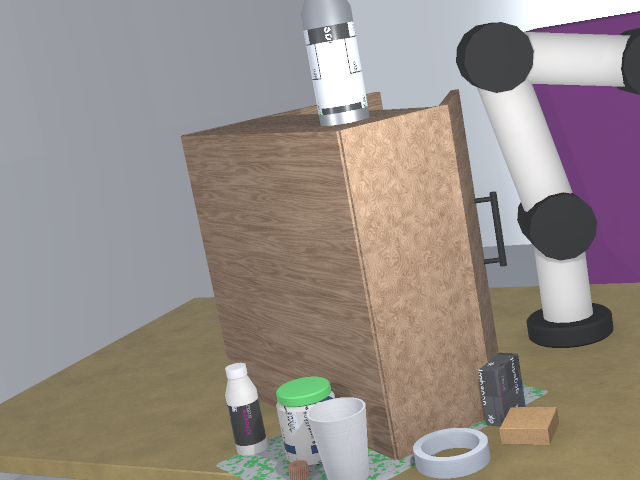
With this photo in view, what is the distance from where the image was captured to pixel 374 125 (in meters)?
1.234

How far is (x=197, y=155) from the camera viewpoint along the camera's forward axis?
1.571 metres

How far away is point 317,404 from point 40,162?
9.967 ft

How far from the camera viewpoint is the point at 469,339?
134.7 centimetres

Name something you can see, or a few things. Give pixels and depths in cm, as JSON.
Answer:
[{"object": "gear", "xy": [299, 470], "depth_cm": 128.7}, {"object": "bottle", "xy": [244, 411], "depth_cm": 138.8}]

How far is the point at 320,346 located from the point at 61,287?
2925 millimetres

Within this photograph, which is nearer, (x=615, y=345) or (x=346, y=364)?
(x=346, y=364)

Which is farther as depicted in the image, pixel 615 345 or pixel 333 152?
pixel 615 345

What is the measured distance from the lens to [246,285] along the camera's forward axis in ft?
5.066

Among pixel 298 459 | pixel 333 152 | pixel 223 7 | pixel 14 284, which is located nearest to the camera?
pixel 333 152

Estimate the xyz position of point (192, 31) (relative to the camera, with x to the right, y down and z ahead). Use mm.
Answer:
(-655, -1071, 4997)

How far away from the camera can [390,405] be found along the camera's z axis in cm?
128.2

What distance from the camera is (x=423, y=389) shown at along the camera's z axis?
1.310 meters

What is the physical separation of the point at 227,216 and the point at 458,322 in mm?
420

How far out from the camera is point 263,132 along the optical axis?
138.5 cm

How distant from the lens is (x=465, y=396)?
1351 millimetres

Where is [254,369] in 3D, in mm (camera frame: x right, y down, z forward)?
(-108, 213, 1603)

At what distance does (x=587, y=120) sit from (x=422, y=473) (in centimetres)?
148.8
